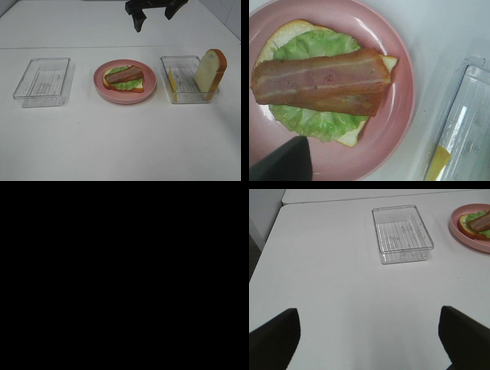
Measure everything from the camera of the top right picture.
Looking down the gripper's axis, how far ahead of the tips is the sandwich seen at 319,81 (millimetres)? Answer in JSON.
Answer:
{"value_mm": 173}
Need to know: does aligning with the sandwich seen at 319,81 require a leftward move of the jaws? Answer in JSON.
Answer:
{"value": true}
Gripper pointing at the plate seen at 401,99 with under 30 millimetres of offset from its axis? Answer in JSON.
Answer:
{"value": false}
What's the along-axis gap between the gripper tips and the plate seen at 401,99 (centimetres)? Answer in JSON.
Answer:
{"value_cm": 19.4}
